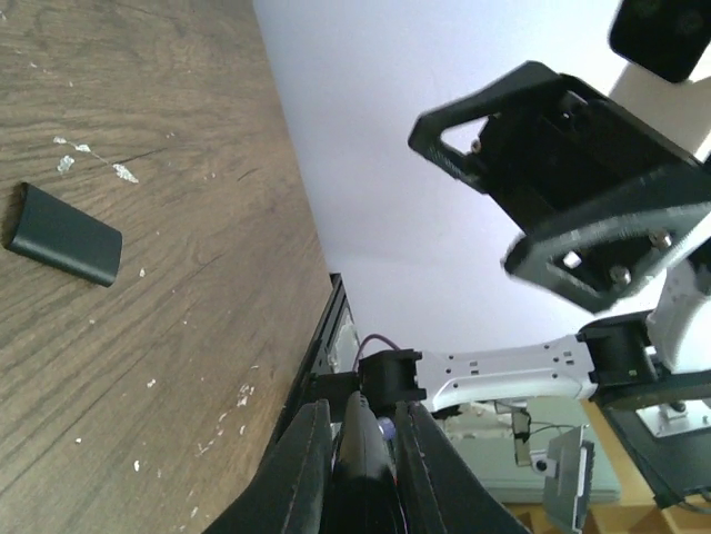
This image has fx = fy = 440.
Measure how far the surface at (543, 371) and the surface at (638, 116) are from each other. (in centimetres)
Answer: 35.2 centimetres
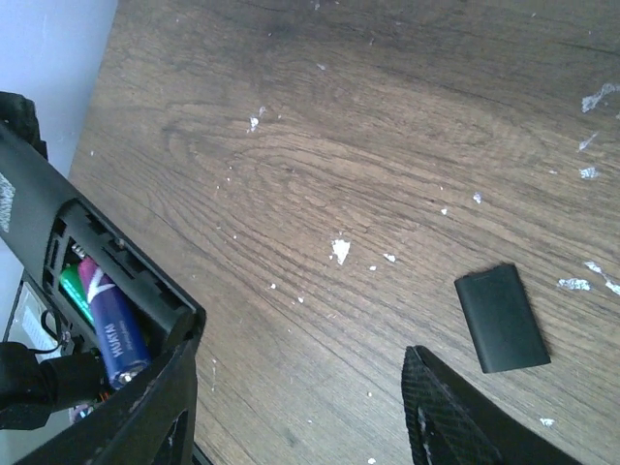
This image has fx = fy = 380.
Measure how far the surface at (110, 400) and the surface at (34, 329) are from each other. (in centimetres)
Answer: 71.1 centimetres
